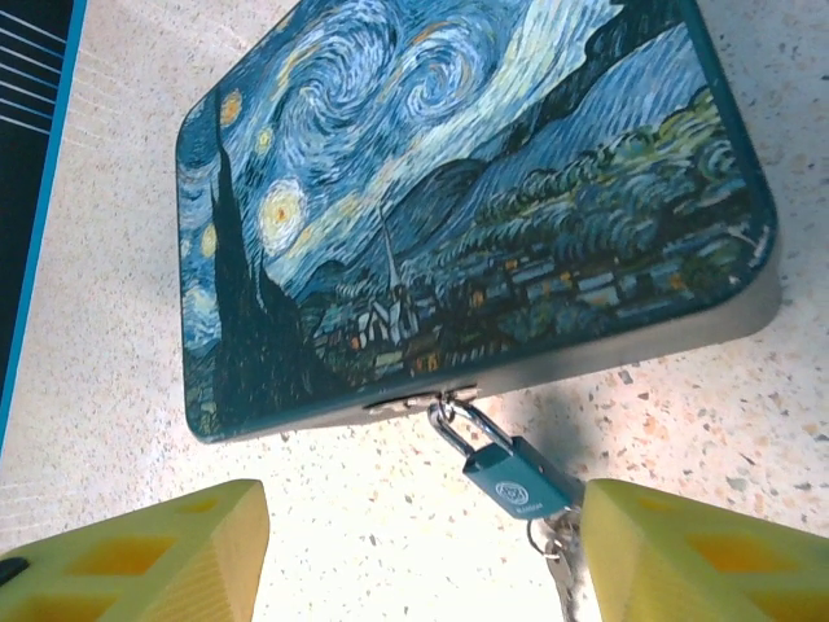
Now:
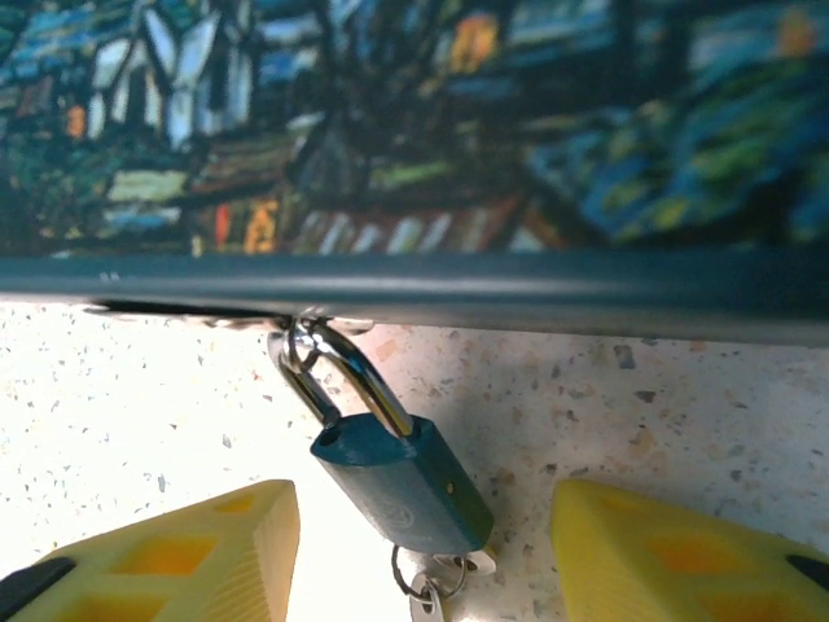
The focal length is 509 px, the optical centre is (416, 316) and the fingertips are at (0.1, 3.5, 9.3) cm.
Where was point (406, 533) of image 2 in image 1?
[527, 507]
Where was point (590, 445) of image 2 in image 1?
[622, 434]
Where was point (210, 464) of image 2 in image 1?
[401, 517]
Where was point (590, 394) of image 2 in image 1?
[613, 404]
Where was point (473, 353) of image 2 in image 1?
[541, 399]
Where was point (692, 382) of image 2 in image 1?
[666, 381]
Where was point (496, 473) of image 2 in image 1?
[576, 467]
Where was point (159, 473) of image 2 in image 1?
[370, 533]
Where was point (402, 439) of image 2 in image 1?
[507, 449]
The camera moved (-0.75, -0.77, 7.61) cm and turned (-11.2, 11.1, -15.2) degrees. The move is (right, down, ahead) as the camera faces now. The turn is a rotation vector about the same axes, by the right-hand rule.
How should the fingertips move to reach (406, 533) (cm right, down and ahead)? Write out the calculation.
In image 1: (527, 507)
Lens distortion: small
Corrected for the turn = (527, 507) rotated by (11.2, -11.1, 15.2) degrees = (387, 407)
Disparity in y = 407 - 533 = -126 px
Pixels from centre = 407 - 316 = 91 px
Depth = (focal length · move down - pixels from centre · move ahead) / disparity = (509 · (-0.77) - 91 · 7.61) / (-126) = (-391.93 - 692.51) / (-126) = -1084.44 / (-126) = 8.6 cm
Right of the camera = (x - centre x) · depth / focal length = (406 - 416) · 8.6 / 509 = -0.2 cm
Down from the camera = (y - centre y) · depth / focal length = (533 - 316) · 8.6 / 509 = 3.7 cm
Offset = (right, down, depth) - fingertips = (-0.2, 3.7, 8.6) - (0.1, 3.5, 9.3) = (-0.3, 0.2, -0.7) cm
Is that point where the fingertips would close? yes
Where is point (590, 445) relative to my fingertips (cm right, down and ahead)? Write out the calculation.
In image 1: (622, 434)
Lens distortion: small
Corrected for the turn = (622, 434) rotated by (11.2, -11.1, 15.2) degrees = (489, 363)
Disparity in x = 489 - 590 = -101 px
Pixels from centre = 489 - 416 = 73 px
Depth = (focal length · move right - pixels from centre · move ahead) / disparity = (509 · (-0.75) - 73 · 7.61) / (-101) = (-381.75 - 555.53) / (-101) = -937.28 / (-101) = 9.3 cm
Right of the camera = (x - centre x) · depth / focal length = (590 - 416) · 9.3 / 509 = 3.2 cm
Down from the camera = (y - centre y) · depth / focal length = (445 - 316) · 9.3 / 509 = 2.4 cm
Offset = (right, down, depth) - fingertips = (3.2, 2.4, 9.3) - (0.1, 3.5, 9.3) = (3.1, -1.1, 0.0) cm
Is that point where the fingertips would close? maybe
